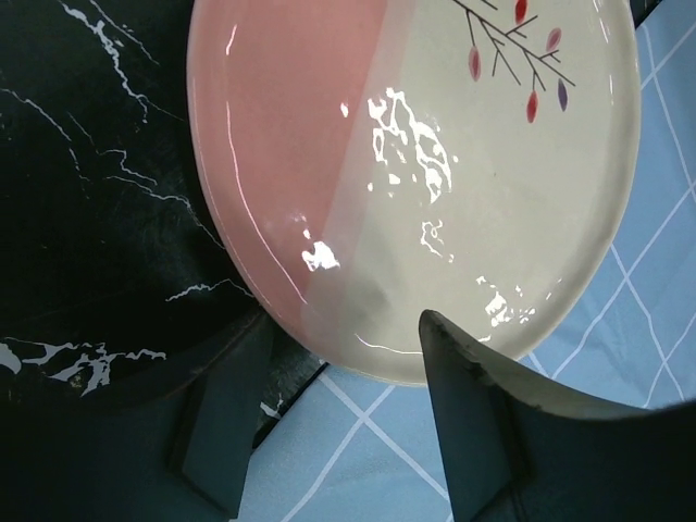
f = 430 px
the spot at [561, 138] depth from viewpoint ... 0.197 m
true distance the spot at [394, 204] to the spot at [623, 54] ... 0.149 m
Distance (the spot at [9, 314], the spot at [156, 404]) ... 0.086 m
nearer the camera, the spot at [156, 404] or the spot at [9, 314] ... the spot at [156, 404]
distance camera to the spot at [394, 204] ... 0.163 m
